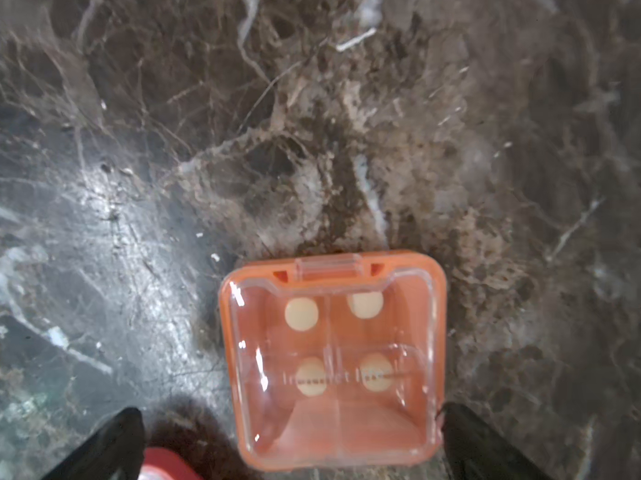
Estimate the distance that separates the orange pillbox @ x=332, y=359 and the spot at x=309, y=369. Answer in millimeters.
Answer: 9
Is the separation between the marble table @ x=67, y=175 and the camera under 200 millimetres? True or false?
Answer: True.
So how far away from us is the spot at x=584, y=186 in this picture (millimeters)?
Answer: 110
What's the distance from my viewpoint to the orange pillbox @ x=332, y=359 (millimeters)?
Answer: 109
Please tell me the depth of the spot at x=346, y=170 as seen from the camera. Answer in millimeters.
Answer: 104
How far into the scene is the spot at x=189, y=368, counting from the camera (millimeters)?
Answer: 114
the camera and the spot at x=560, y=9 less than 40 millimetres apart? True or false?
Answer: False.
